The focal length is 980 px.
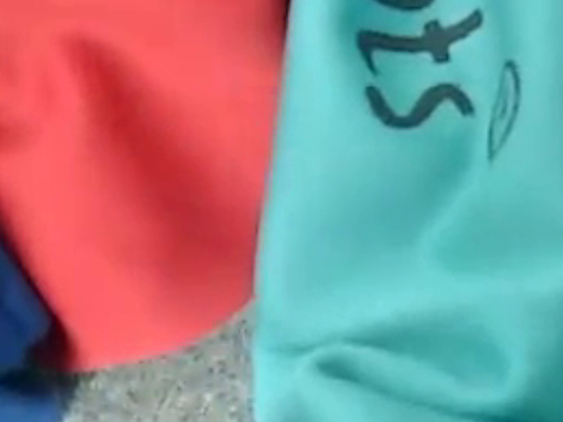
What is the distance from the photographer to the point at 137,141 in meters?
0.132

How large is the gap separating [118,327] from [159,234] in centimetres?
1.7

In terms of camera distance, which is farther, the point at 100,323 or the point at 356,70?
the point at 100,323

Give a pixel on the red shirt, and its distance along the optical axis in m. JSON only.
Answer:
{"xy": [94, 70], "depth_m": 0.125}

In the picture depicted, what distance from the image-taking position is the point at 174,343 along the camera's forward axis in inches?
6.01

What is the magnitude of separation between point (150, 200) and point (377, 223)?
0.033m

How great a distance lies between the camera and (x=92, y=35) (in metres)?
0.120

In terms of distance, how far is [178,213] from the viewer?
14.0 centimetres

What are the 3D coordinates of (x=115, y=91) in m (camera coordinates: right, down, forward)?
(-0.020, -0.014, 0.128)

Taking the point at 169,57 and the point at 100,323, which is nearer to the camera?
the point at 169,57

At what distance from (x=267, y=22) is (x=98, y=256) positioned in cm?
4.1

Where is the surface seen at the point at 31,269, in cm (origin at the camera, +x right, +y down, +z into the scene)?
(-3.3, 0.8, 13.7)

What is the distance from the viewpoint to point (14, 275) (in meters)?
0.136

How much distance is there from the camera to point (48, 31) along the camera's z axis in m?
0.118

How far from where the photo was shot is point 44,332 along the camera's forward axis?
0.143 metres

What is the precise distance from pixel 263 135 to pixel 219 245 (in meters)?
0.019

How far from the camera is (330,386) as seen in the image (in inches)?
4.82
